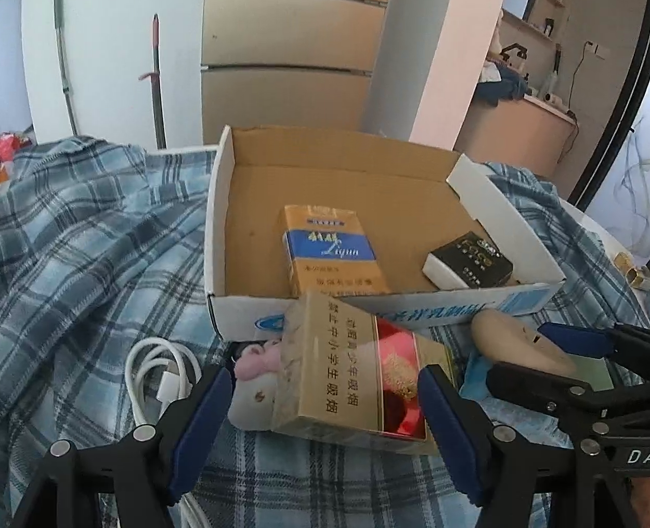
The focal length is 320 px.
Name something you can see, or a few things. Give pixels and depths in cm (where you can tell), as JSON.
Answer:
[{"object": "coiled white cable", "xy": [154, 376]}, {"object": "black tissue pack", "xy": [471, 261], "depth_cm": 20.9}, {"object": "open cardboard box", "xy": [221, 225]}]

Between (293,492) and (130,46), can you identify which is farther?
(130,46)

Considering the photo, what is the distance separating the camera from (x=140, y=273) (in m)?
0.181

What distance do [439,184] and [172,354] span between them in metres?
0.301

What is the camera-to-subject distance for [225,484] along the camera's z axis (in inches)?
4.30

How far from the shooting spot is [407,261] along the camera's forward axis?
22.6 centimetres

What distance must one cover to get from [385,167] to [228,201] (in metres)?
0.161

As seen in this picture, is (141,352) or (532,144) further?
(532,144)

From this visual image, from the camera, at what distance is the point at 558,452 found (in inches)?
2.25

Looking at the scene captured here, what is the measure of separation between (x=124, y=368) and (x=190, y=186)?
0.173 meters

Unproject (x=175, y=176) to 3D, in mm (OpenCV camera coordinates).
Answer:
(-138, -83, 265)

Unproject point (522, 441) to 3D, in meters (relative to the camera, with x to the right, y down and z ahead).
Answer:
(0.053, 0.046, 0.063)

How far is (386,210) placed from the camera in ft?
0.881

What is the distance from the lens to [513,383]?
0.396 feet

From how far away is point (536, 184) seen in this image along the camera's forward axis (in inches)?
14.88

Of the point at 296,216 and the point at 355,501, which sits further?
the point at 296,216

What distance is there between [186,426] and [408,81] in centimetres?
135.5

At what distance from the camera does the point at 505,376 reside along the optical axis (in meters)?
0.126
